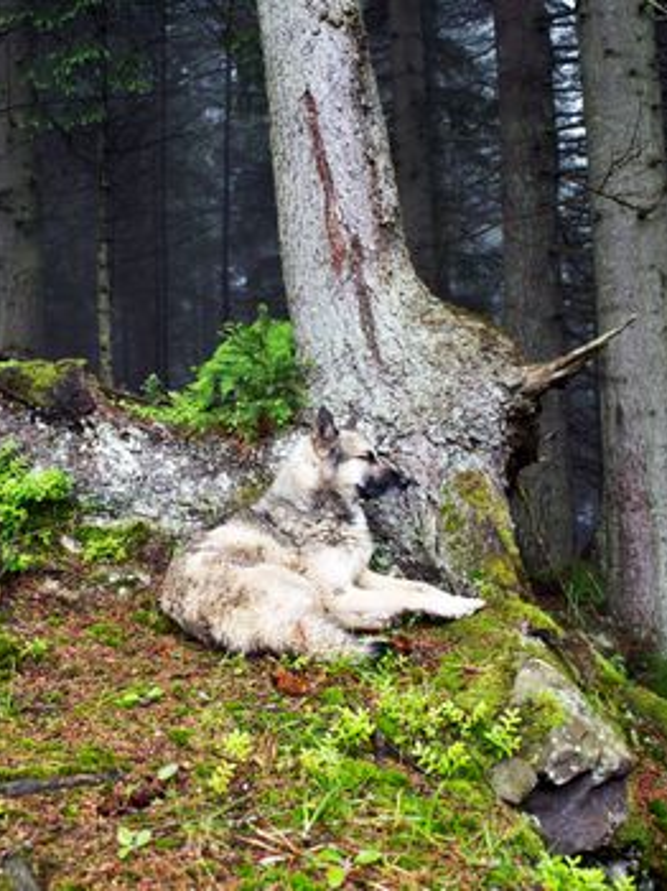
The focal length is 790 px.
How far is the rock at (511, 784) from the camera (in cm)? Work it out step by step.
Edge pixels: (489, 781), (538, 781)
Physical size ≈ 20.3 cm
Apparent size = 538 − 489 = 49 px
Depth = focal length × physical size / apparent size = 790 × 20.3 / 49 = 327.3 cm
